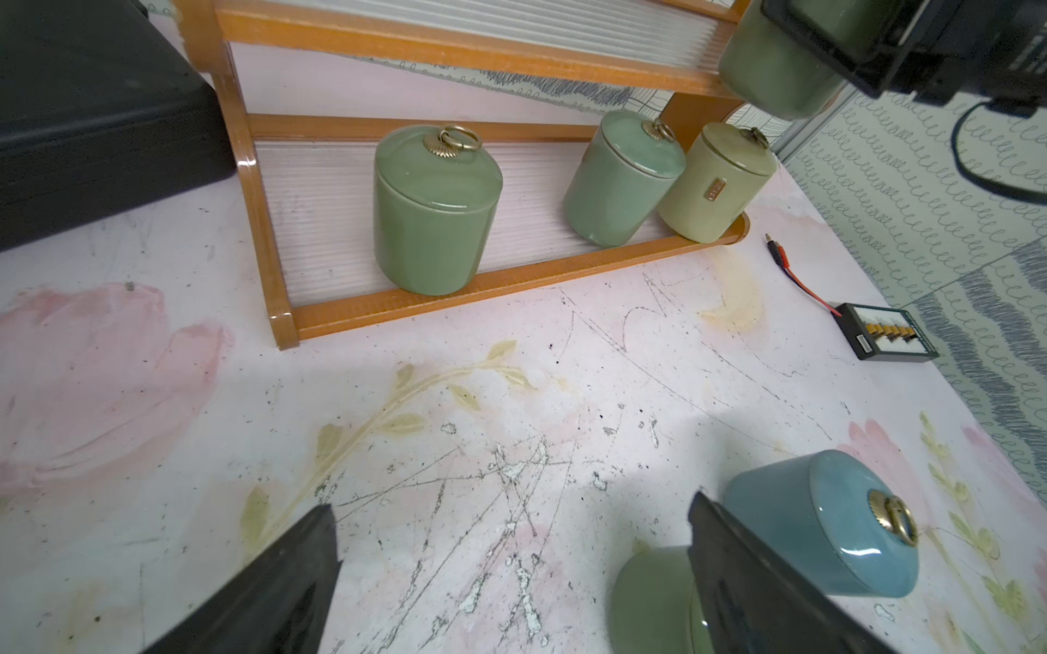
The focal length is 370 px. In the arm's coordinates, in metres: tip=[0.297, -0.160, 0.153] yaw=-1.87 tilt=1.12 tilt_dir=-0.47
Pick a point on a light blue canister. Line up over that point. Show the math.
Light blue canister: pixel (816, 505)
Spot straight below the gripper: (435, 563)
Error right in the image ≈ 0.209 m
Error up in the image ≈ 0.027 m
Image right, in the arm's axes = (cos(yaw), sin(yaw)) = (cos(-1.87), sin(-1.87)) = (-0.295, -0.956)
Image up, in the arm's axes = (-sin(yaw), cos(yaw)) = (0.956, -0.295)
Move = error right × image right + error up × image up = 0.209 × (-0.295, -0.956) + 0.027 × (0.956, -0.295) = (-0.036, -0.208) m
Goal = tip + move = (0.297, -0.160) + (-0.036, -0.208) = (0.261, -0.368) m
Distance to move = √((-0.036)² + (-0.208)²) = 0.211 m
Lined up before moving (within 0.02 m)? 0.211 ≥ 0.02, so no
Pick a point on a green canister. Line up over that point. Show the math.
Green canister: pixel (438, 175)
Spot straight below the gripper: (435, 563)
Error right in the image ≈ -0.036 m
Error up in the image ≈ 0.163 m
Image right, in the arm's axes = (cos(yaw), sin(yaw)) = (cos(-1.87), sin(-1.87)) = (-0.295, -0.956)
Image up, in the arm's axes = (-sin(yaw), cos(yaw)) = (0.956, -0.295)
Move = error right × image right + error up × image up = -0.036 × (-0.295, -0.956) + 0.163 × (0.956, -0.295) = (0.166, -0.014) m
Goal = tip + move = (0.297, -0.160) + (0.166, -0.014) = (0.463, -0.174) m
Distance to move = √(0.166² + (-0.014)²) = 0.167 m
Lined up before moving (within 0.02 m)? 0.167 ≥ 0.02, so no
